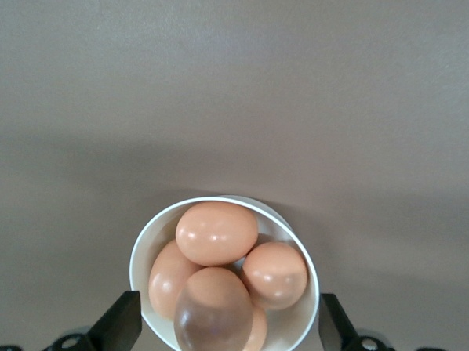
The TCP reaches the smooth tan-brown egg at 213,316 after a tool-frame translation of 1.0cm left, 0.6cm down and 0.7cm back.
